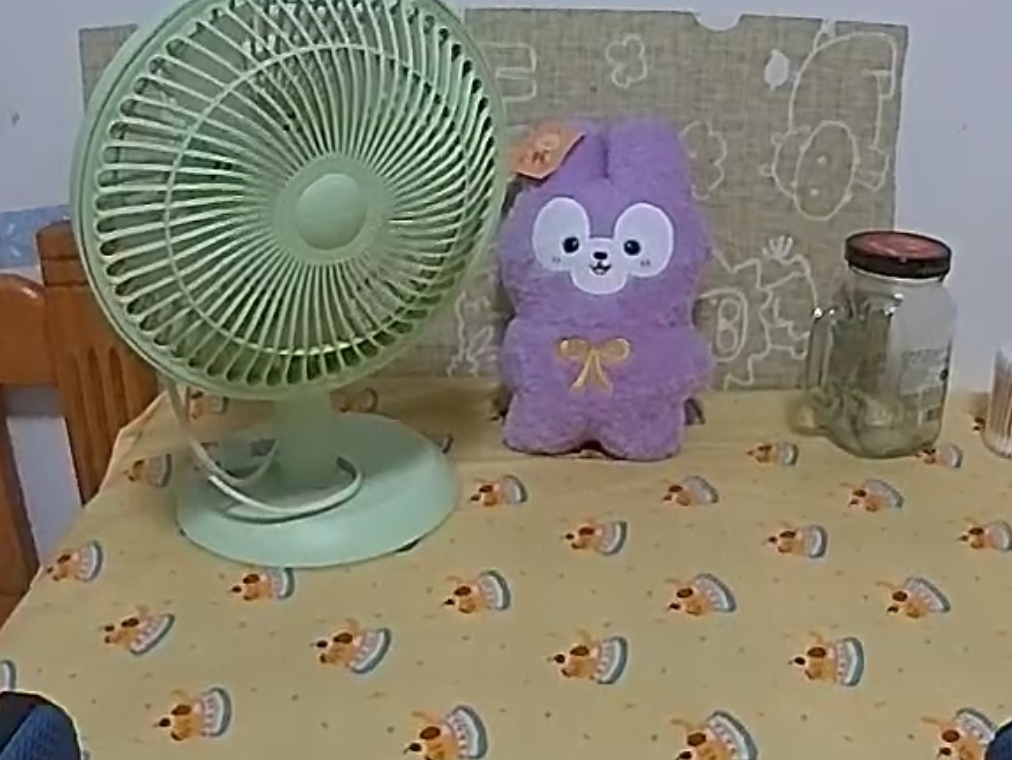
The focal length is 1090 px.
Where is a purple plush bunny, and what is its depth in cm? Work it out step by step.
Pixel: (602, 300)
Opposite edges: (599, 123), (608, 458)
Size in pixels = √((608 - 599)² + (458 - 123)²) = 335 px
True size ≈ 22.6 cm
Distance = focal length · true size / size in pixels = 1090 · 22.6 / 335 = 73.5 cm
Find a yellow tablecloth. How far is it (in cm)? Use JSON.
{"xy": [513, 750], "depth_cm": 45.4}
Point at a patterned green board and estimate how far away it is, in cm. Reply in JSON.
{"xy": [796, 124], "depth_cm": 74.1}
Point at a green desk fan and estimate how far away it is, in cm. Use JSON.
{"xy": [293, 256], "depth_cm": 48.2}
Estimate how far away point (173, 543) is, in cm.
61.2
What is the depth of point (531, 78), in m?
0.731
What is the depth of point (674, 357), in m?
0.699
